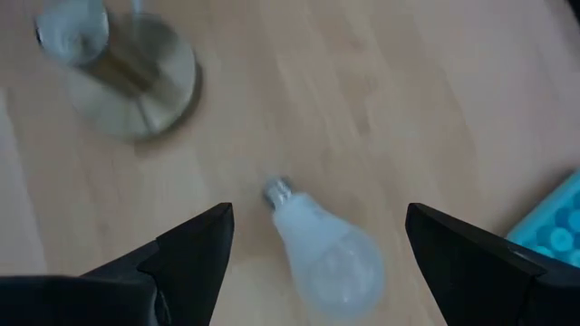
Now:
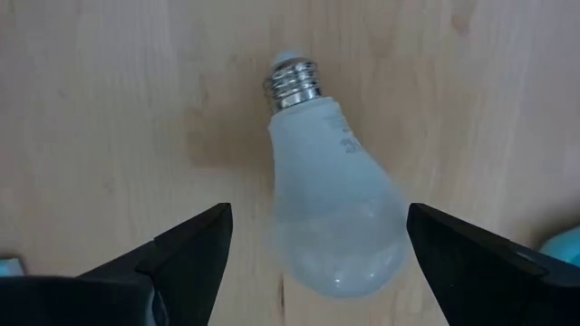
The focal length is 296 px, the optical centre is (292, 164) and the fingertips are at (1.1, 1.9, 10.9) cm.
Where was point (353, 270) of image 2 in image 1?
[351, 289]
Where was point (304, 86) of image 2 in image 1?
[284, 190]
